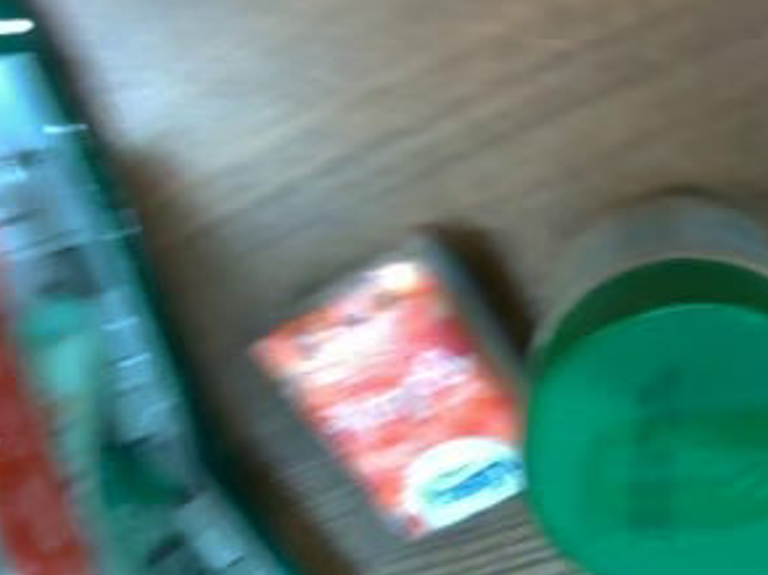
Viewing this image upside down (turned, not mirrored), which side of the packet at (391,362) is the green lid on, left or right?
Left.
From the camera's viewpoint, should the packet at (391,362) be moved left or right to close the sideways gap to the green lid?
Right.
